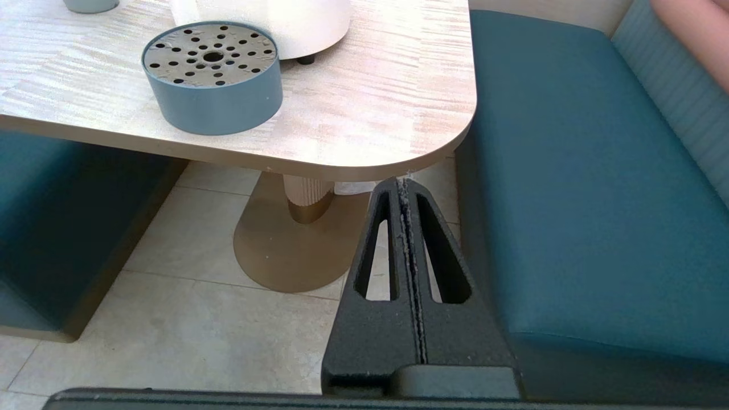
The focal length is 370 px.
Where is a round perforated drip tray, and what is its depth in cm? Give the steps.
Pixel: (211, 54)
Opposite edges: (144, 54), (276, 54)
Apparent span = 276 - 144 = 132 px
Actual span ≈ 11.9 cm
Distance = focal length × actual span / apparent span = 370 × 11.9 / 132 = 33.4 cm
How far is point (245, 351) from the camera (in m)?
0.916
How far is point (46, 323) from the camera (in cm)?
80.5
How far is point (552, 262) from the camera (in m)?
0.656
